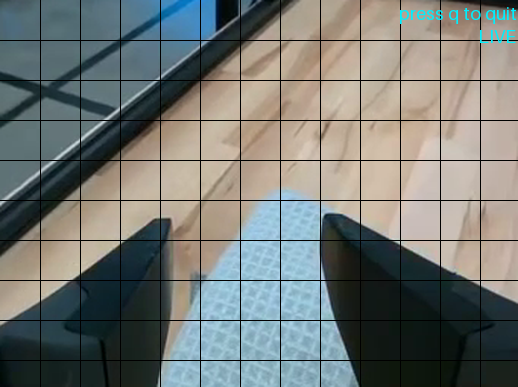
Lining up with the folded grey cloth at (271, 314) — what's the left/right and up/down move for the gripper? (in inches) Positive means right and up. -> +1.1, -4.4
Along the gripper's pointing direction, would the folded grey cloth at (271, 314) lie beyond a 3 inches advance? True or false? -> true
